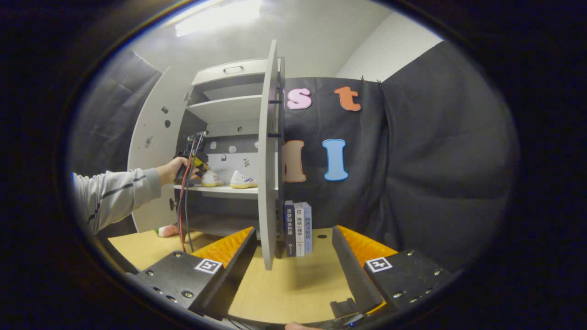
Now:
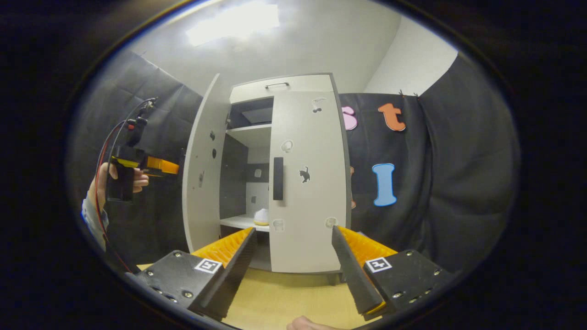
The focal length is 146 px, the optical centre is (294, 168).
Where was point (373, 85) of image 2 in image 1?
[343, 71]
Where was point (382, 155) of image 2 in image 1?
[334, 132]
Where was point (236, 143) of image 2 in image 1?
[195, 118]
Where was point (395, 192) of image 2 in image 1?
[346, 167]
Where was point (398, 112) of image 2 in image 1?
[355, 94]
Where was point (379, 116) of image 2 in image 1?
[334, 97]
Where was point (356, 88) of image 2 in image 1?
[326, 75]
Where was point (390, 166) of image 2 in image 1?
[341, 142]
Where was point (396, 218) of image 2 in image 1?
[349, 194]
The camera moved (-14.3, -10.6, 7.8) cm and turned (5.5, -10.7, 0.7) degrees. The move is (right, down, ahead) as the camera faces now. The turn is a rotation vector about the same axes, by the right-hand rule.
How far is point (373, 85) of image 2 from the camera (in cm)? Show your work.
Match in image 1: (343, 71)
Lens distortion: too large to triangulate
Depth ≈ 178.9 cm
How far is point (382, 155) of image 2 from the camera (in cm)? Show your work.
Match in image 1: (334, 132)
Lens distortion: too large to triangulate
Depth ≈ 88.0 cm
